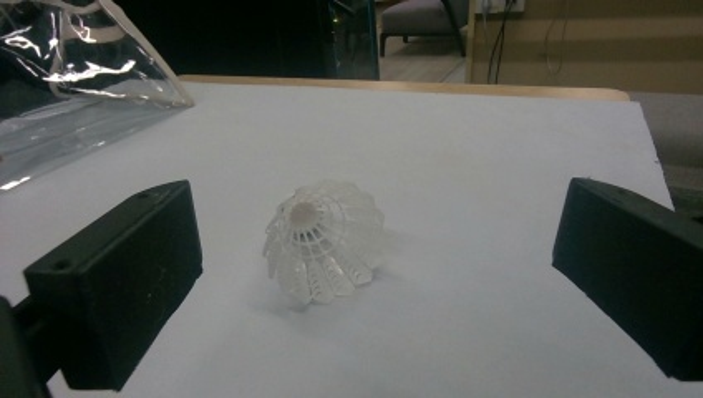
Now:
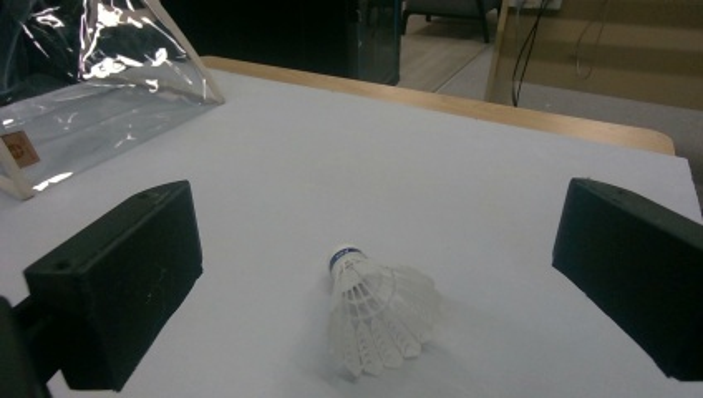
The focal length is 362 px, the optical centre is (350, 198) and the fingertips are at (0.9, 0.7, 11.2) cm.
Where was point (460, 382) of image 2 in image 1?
[411, 300]
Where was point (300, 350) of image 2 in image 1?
[251, 291]
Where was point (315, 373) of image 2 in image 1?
[265, 309]
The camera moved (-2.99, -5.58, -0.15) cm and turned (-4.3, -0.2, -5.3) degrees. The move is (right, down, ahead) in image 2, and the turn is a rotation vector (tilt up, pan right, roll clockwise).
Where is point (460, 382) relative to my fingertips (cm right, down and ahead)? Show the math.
In image 1: (411, 300)
Lens distortion: small
With the camera's turn undone = (411, 300) rotated by (4.3, 0.2, 5.3) degrees = (403, 276)
Disparity in y = 276 - 382 = -106 px
Pixels from centre = 276 - 198 = 78 px
Depth = (focal length * move down - pixels from centre * move ahead) / disparity = (362 * (-5.58) - 78 * (-0.15)) / (-106) = (-2019.96 - (-11.7)) / (-106) = -2008.26 / (-106) = 18.9 cm
Right of the camera = (x - centre x) * depth / focal length = (460 - 350) * 18.9 / 362 = 5.7 cm
Down from the camera = (y - centre y) * depth / focal length = (382 - 198) * 18.9 / 362 = 9.6 cm
Offset = (right, down, depth) - fingertips = (5.7, 9.6, 18.9) - (0.9, 0.7, 11.2) = (4.8, 8.9, 7.7) cm
Between the fingers? no
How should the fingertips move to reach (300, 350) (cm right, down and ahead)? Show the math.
In image 1: (251, 291)
Lens distortion: small
With the camera's turn undone = (251, 291) rotated by (4.3, 0.2, 5.3) degrees = (247, 253)
Disparity in y = 253 - 350 = -97 px
Pixels from centre = 253 - 198 = 55 px
Depth = (focal length * move down - pixels from centre * move ahead) / disparity = (362 * (-5.58) - 55 * (-0.15)) / (-97) = (-2019.96 - (-8.25)) / (-97) = -2011.71 / (-97) = 20.7 cm
Right of the camera = (x - centre x) * depth / focal length = (300 - 350) * 20.7 / 362 = -2.9 cm
Down from the camera = (y - centre y) * depth / focal length = (350 - 198) * 20.7 / 362 = 8.7 cm
Offset = (right, down, depth) - fingertips = (-2.9, 8.7, 20.7) - (0.9, 0.7, 11.2) = (-3.8, 8.0, 9.5) cm
Between the fingers? no
